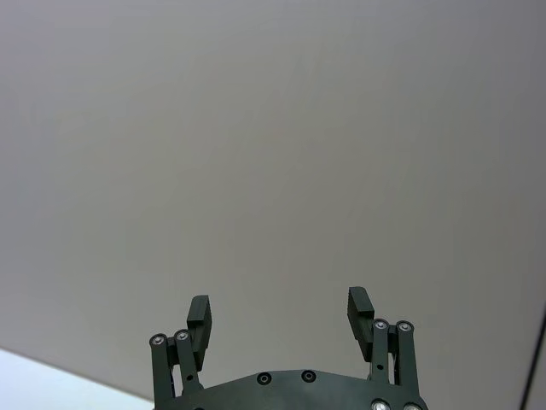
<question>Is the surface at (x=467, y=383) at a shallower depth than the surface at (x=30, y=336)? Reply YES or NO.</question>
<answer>YES</answer>
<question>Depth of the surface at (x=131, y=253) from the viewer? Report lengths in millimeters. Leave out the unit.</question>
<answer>350</answer>
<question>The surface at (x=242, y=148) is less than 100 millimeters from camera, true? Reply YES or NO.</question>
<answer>NO</answer>
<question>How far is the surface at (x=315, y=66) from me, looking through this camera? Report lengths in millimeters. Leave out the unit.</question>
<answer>258</answer>
